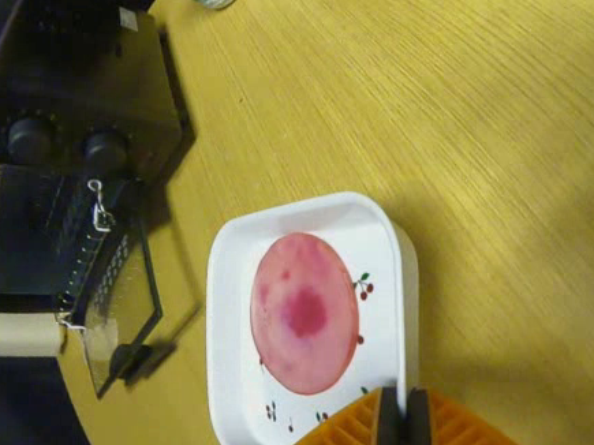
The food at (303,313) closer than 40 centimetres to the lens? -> yep
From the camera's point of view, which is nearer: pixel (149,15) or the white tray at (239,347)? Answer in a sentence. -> That's the white tray at (239,347).
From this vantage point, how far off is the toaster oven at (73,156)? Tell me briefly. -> Close to 33.3 centimetres.
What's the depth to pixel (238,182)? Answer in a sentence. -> I'd estimate 33.1 centimetres.
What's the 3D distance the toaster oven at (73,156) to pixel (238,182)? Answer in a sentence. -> It's about 14.6 centimetres.
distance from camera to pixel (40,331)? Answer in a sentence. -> The depth is 66.4 centimetres.
